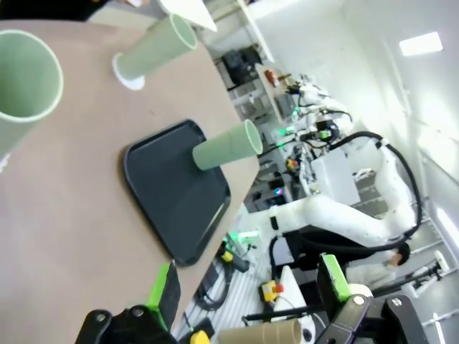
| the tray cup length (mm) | 176 |
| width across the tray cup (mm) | 72 |
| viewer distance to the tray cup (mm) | 602 |
